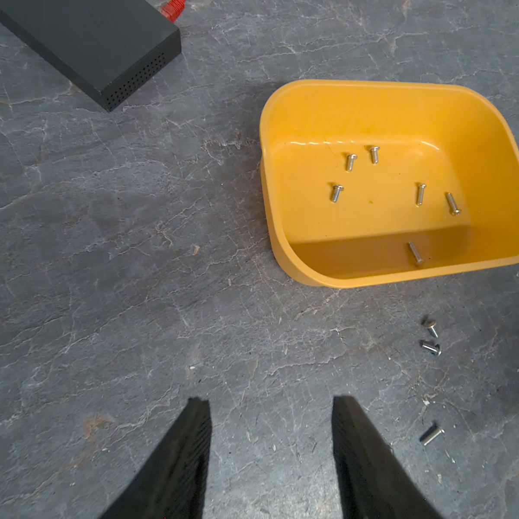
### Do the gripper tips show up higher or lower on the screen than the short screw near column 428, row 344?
In the photo, the gripper tips appear lower than the short screw near column 428, row 344.

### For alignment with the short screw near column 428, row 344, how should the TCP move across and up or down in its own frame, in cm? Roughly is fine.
Move the gripper 15 centimeters right and 10 centimeters down.

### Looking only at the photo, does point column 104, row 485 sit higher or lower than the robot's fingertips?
In the photo, point column 104, row 485 appears lower than the robot's fingertips.

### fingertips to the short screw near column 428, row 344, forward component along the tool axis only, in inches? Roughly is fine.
The short screw near column 428, row 344: 6 inches.

